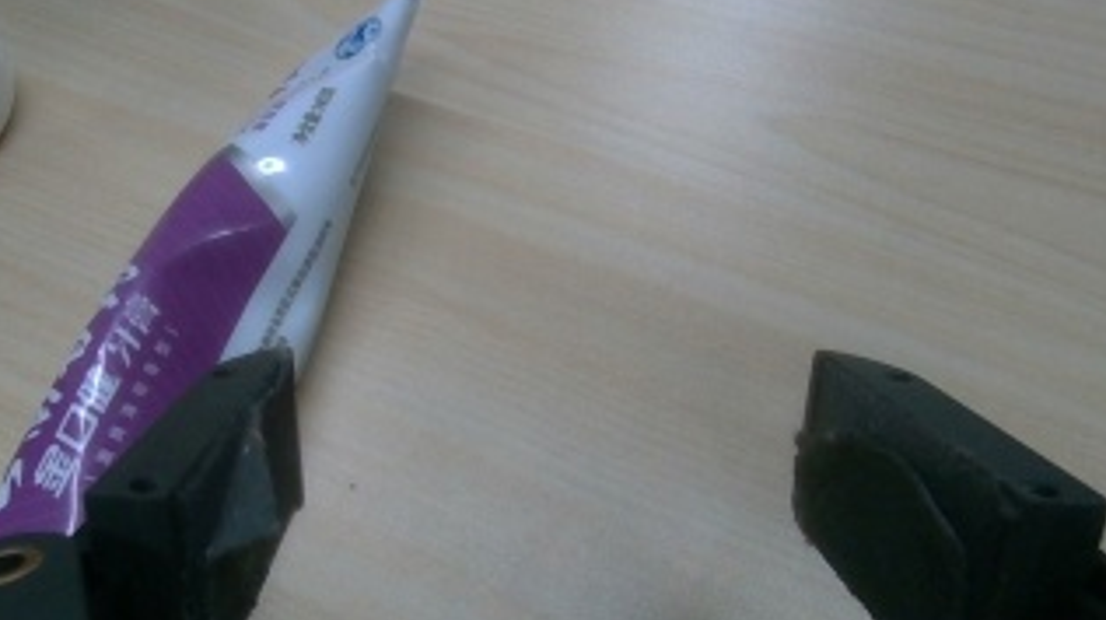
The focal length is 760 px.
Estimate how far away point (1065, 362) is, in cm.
15.3
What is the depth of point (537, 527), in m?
0.138
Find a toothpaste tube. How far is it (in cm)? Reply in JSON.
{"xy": [218, 292], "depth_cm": 14.0}
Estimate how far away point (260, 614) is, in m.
0.131
